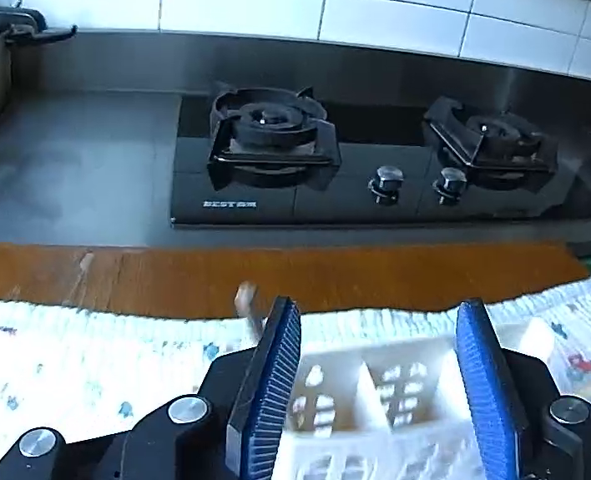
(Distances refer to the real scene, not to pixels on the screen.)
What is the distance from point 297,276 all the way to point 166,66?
1.975ft

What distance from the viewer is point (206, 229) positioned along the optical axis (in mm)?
644

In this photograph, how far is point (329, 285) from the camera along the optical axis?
56.7cm

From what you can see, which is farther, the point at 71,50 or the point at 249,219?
the point at 71,50

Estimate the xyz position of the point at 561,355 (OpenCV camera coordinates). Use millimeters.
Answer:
(278, 131, 490)

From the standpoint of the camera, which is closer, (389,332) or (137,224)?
(389,332)

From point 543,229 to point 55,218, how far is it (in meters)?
0.704

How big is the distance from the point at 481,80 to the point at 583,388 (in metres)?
0.830

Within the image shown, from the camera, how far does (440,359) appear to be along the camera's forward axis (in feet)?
1.066

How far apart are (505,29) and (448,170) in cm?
50.5

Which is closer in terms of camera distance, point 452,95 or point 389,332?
point 389,332

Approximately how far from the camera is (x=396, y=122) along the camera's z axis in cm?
99.9

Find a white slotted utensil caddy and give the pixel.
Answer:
(381, 428)

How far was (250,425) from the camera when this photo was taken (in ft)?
0.272

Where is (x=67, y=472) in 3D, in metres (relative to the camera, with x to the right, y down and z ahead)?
(-0.039, 0.039, 0.074)

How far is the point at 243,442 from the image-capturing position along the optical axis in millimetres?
80

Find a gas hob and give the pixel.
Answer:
(373,161)

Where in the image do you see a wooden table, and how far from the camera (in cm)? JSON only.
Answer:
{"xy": [289, 270], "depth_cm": 58.2}

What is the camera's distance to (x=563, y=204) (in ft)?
2.646

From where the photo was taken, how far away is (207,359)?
1.502 feet
